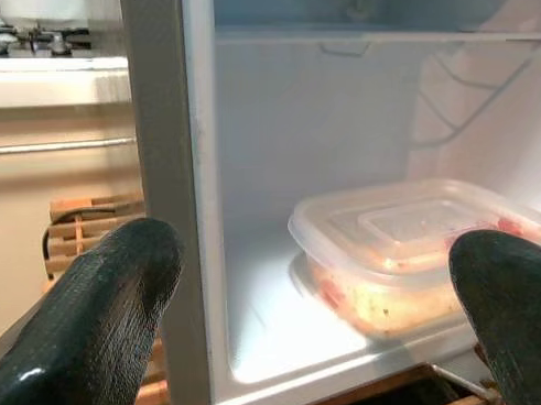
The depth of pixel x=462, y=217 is 35.6 centimeters.
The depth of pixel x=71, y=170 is 61.0 centimeters.
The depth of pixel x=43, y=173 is 59.9 centimeters.
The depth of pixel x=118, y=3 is 16.9 centimeters.
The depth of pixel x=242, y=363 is 28.2 centimeters.
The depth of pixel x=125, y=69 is 18.1 centimeters.
